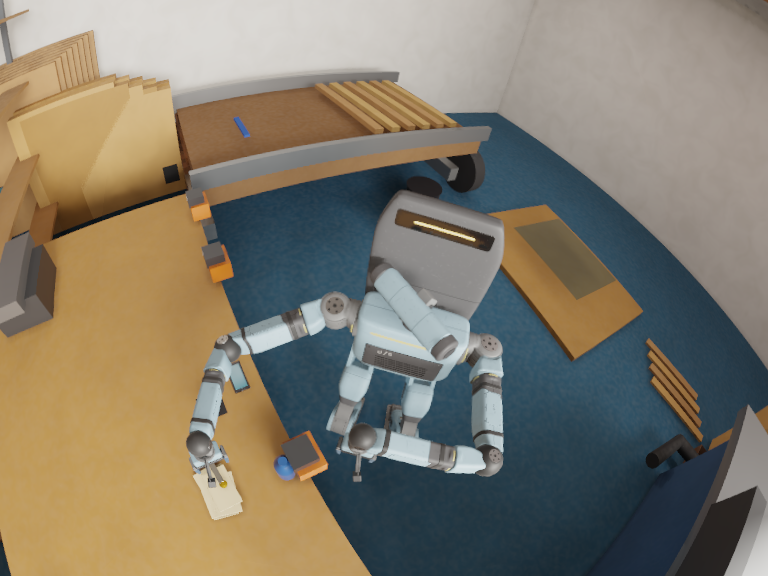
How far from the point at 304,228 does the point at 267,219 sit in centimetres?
38.7

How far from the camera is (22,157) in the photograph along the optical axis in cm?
195.7

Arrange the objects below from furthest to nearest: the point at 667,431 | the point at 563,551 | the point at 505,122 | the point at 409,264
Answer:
the point at 505,122, the point at 667,431, the point at 563,551, the point at 409,264

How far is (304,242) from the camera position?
321.0cm

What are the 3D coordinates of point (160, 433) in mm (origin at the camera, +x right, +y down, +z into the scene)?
(-890, 580, 1177)

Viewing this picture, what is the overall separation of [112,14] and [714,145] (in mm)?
7602

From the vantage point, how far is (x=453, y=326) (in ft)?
4.05

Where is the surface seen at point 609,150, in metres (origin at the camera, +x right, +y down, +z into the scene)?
(3.735, -2.278, 4.914)

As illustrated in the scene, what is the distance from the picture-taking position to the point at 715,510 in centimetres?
98.1

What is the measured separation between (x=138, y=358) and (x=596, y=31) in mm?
6968

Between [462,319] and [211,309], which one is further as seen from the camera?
[211,309]

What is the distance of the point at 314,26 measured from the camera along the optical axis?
11.988ft

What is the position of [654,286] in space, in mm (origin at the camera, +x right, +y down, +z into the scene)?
(3520, -20, 3817)

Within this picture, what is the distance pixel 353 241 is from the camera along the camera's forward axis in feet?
10.90

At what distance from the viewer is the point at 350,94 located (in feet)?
11.46

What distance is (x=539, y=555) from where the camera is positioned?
1757 millimetres

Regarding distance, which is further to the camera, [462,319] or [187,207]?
[187,207]

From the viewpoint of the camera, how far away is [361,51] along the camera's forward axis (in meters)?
4.26

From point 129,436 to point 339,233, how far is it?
256.8 centimetres

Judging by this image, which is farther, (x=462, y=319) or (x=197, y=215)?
(x=197, y=215)

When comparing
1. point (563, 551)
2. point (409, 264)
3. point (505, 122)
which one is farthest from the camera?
point (505, 122)

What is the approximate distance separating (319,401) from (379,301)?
1.31m

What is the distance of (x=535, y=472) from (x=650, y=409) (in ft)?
4.90
